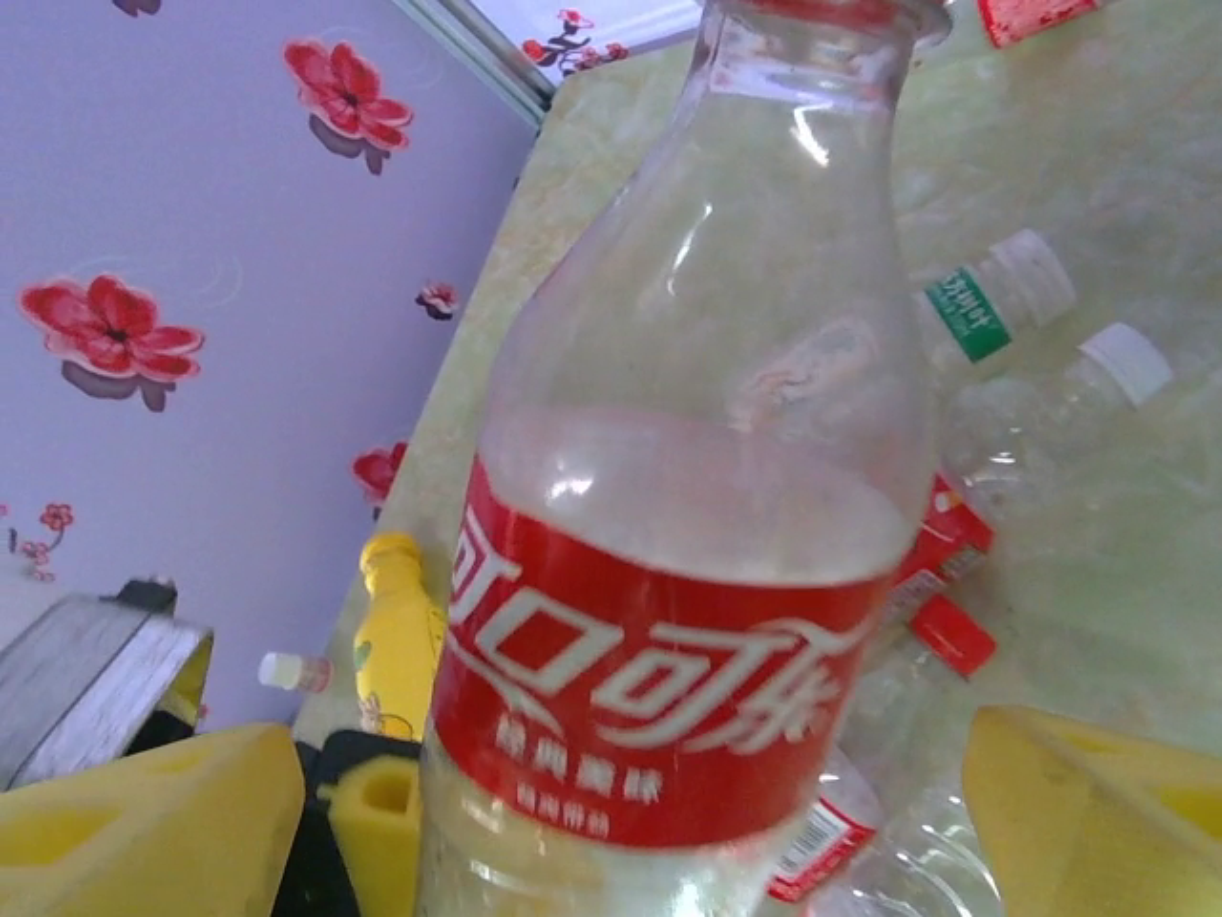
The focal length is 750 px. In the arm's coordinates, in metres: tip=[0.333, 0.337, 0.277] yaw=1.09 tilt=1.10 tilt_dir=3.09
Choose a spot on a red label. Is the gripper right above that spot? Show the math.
Red label: pixel (669, 669)
Spot straight below the gripper: (630, 751)
Offset right in the image ≈ 0.009 m
Offset up in the image ≈ 0.008 m
Image right, in the arm's axes = (cos(yaw), sin(yaw)) = (cos(1.09), sin(1.09)) = (0.462, 0.887)
Image up, in the arm's axes = (-sin(yaw), cos(yaw)) = (-0.887, 0.462)
Move = offset right × image right + offset up × image up = 0.009 × (0.462, 0.887) + 0.008 × (-0.887, 0.462) = (-0.003, 0.012) m
New position = tip + move = (0.333, 0.337) + (-0.003, 0.012) = (0.330, 0.349) m
Distance to move = √((-0.003)² + 0.012²) = 0.012 m
Lined up (within 0.02 m)? 0.012 < 0.02, so yes
